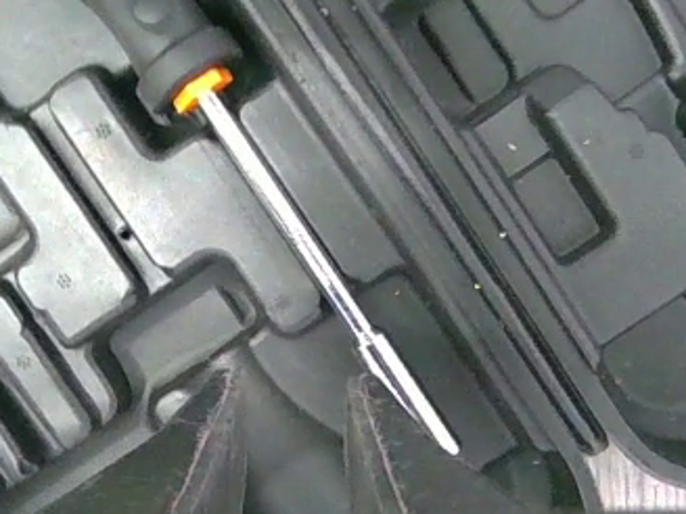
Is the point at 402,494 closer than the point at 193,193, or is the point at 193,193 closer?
the point at 402,494

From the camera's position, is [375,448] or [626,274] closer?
[375,448]

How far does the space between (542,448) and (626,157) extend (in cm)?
6.9

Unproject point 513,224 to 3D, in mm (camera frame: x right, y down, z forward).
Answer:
(38, -7, 185)

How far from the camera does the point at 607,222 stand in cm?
19.2

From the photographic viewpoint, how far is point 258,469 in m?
0.21

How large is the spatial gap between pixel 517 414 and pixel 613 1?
0.337 feet

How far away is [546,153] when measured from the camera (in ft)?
0.64

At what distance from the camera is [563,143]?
0.624 ft

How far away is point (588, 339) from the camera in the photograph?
18.5cm

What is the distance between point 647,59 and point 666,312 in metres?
0.06

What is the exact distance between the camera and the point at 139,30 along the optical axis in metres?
0.18

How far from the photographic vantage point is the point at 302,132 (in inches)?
7.45

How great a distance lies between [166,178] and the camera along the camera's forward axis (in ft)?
0.62

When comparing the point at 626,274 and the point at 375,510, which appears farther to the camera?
the point at 626,274

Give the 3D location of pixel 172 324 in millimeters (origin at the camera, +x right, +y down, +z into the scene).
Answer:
(-44, 17, 208)

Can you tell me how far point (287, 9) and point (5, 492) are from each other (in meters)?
0.13

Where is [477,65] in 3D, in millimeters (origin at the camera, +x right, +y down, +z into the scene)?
(33, -47, 206)

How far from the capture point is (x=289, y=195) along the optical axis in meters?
0.19

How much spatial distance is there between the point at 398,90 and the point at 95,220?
7.6cm

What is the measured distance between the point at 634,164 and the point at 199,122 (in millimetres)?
100
